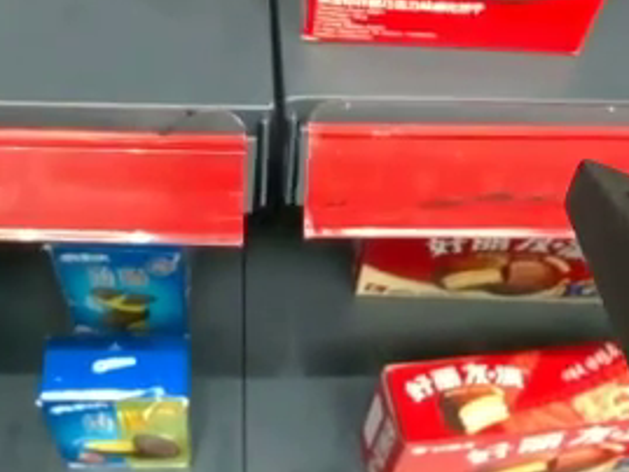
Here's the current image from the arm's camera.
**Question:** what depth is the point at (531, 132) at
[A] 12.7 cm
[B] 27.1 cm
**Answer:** [B] 27.1 cm

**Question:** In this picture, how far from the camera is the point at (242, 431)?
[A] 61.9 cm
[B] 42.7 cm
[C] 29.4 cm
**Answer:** [A] 61.9 cm

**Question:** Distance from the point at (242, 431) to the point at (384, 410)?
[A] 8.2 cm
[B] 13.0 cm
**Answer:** [B] 13.0 cm

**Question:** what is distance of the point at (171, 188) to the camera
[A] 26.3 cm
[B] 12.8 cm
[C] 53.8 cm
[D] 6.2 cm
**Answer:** [A] 26.3 cm

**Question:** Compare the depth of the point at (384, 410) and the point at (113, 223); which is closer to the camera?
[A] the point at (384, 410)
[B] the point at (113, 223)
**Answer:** [B] the point at (113, 223)

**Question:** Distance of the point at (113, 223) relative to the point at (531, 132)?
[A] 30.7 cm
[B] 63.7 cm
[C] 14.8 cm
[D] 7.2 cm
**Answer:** [C] 14.8 cm

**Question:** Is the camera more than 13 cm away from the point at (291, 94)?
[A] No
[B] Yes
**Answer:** [B] Yes

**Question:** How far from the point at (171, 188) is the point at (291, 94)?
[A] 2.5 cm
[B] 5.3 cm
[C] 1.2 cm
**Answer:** [B] 5.3 cm

